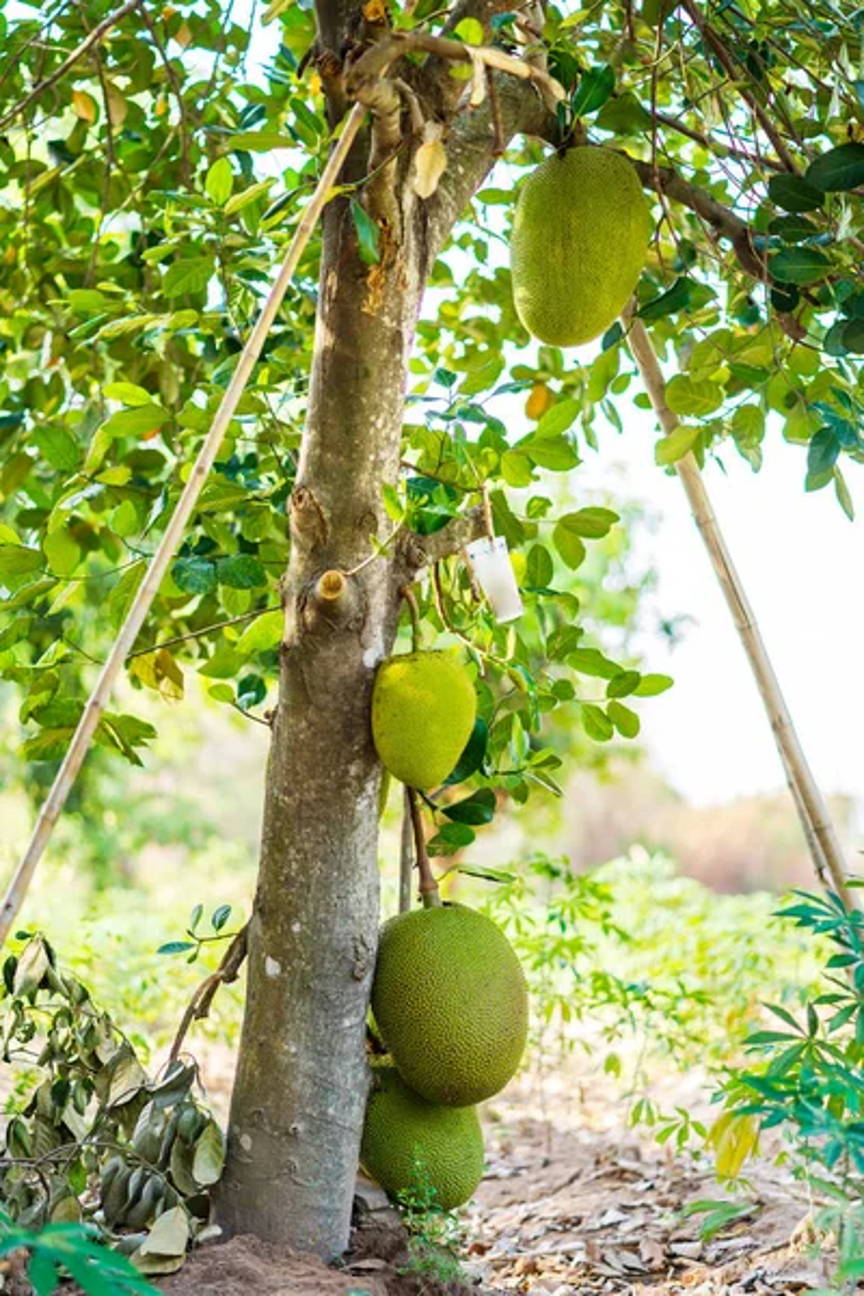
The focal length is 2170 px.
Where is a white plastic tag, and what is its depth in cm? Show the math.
Location: (495, 577)
Edges: (482, 538), (510, 618)
Size in the image = √((510 - 482)² + (618 - 538)²) = 85 px
Actual size ≈ 14.2 cm
Depth = focal length × actual size / size in the image = 2170 × 14.2 / 85 = 362.5 cm
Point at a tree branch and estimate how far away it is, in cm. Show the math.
Location: (212, 990)
Edges: (169, 1061), (247, 923)
Size in the image = √((247 - 169)² + (1061 - 923)²) = 159 px
Actual size ≈ 27.0 cm
Depth = focal length × actual size / size in the image = 2170 × 27.0 / 159 = 368.5 cm
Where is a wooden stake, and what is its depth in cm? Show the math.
Location: (750, 642)
Edges: (633, 318), (849, 906)
Size in the image = √((849 - 633)² + (906 - 318)²) = 626 px
Actual size ≈ 113.3 cm
Depth = focal length × actual size / size in the image = 2170 × 113.3 / 626 = 392.7 cm
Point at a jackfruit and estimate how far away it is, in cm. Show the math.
Location: (577, 245)
Edges: (558, 344), (597, 147)
Size in the image = √((597 - 558)² + (344 - 147)²) = 201 px
Actual size ≈ 33.3 cm
Depth = focal length × actual size / size in the image = 2170 × 33.3 / 201 = 359.5 cm
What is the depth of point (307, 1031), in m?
3.502
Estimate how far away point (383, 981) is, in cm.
357.6
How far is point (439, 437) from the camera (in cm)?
362.9
